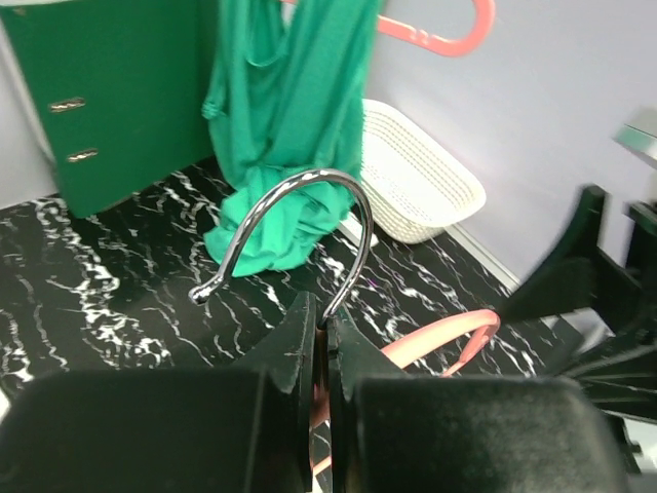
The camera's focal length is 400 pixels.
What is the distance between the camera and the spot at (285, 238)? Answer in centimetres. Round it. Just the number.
66

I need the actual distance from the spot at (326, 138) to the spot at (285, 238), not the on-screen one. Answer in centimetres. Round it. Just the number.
17

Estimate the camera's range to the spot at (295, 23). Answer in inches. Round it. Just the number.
19

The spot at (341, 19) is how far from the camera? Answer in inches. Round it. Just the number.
18

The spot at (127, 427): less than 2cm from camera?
no

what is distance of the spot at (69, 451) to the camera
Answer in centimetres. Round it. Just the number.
3

